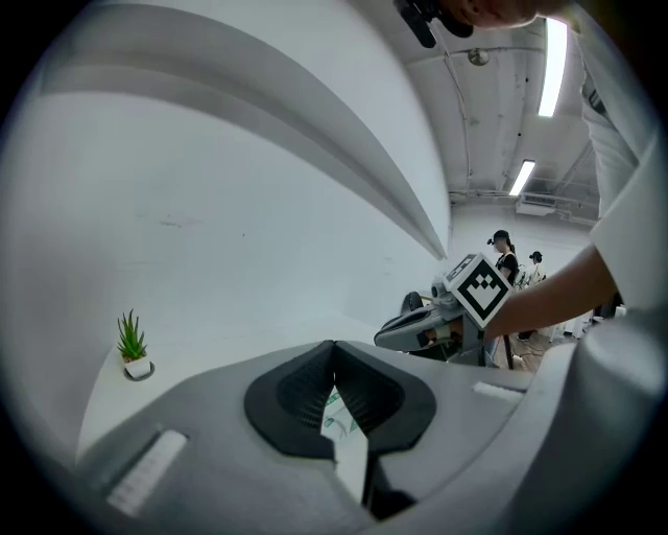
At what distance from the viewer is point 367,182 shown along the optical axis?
76.7cm

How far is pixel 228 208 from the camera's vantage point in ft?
1.111

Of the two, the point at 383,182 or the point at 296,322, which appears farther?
the point at 383,182

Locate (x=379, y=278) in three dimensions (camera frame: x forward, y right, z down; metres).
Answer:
(0.985, 0.293, 0.085)

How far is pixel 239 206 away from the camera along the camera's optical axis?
1.176ft

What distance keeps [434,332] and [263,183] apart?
1.659 ft

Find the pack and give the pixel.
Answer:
(340,419)

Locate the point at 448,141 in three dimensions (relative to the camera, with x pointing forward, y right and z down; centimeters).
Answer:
(182.1, 185.9, -200.8)

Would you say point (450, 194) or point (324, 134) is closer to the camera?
point (324, 134)

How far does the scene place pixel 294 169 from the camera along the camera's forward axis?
45.7cm

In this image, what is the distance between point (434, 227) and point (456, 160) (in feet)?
6.726

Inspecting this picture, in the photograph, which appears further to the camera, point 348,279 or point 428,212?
point 428,212

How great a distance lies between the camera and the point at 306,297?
564mm

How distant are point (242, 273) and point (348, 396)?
40.0cm

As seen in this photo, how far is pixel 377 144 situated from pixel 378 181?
12.02 inches

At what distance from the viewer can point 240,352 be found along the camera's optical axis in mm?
327

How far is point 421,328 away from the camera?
0.580 ft

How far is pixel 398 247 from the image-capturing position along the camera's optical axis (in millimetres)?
1170
